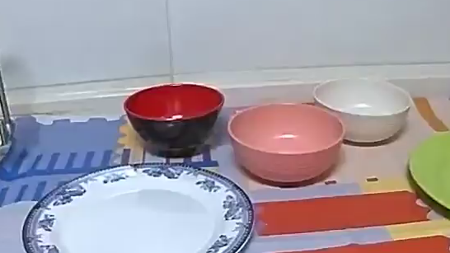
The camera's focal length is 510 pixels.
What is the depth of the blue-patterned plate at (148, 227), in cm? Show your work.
True size: about 20.5 cm
Edge pixels: (23, 231), (252, 225)
Size in pixels = sqrt((252 - 23)^2 + (231 - 225)^2) = 229 px
Depth = focal length * true size / size in pixels = 510 * 20.5 / 229 = 45.7 cm
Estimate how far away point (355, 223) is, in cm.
43.9
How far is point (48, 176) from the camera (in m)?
0.562
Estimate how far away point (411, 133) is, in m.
0.596
